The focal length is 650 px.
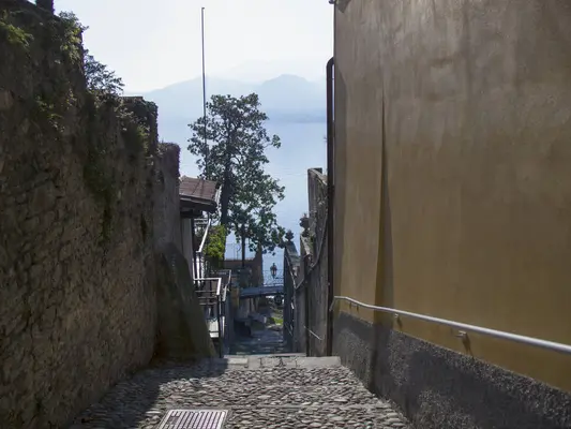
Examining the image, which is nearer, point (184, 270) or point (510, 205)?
point (510, 205)

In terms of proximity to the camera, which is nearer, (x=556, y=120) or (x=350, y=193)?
(x=556, y=120)

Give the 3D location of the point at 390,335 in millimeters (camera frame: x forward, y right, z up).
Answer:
(5493, 887, -1018)

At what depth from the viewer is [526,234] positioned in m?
3.09

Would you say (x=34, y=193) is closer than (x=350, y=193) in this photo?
Yes

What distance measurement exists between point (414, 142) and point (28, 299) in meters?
2.97

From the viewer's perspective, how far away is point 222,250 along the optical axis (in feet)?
75.4

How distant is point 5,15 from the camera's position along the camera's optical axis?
3.79 m

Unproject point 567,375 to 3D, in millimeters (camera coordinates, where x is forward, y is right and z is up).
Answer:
(2671, 1152, -659)

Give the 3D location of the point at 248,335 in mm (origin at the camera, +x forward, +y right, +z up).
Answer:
(26696, -1547, -4968)

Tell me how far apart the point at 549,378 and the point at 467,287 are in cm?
107

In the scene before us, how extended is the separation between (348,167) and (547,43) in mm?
5228

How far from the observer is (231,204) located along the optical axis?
99.9ft

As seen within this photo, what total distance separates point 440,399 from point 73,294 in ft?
9.24

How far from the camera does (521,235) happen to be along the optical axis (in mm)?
3143

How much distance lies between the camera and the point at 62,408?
181 inches

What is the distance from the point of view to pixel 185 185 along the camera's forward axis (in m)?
16.2

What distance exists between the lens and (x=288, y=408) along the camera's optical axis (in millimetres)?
5423

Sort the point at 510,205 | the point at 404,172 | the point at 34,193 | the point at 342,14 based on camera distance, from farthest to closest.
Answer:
the point at 342,14 > the point at 404,172 > the point at 34,193 > the point at 510,205

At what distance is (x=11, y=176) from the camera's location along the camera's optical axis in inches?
149

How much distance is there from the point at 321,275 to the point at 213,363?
11.2 ft

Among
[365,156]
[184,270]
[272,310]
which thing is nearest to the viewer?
[365,156]

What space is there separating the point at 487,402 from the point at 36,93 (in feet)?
10.9
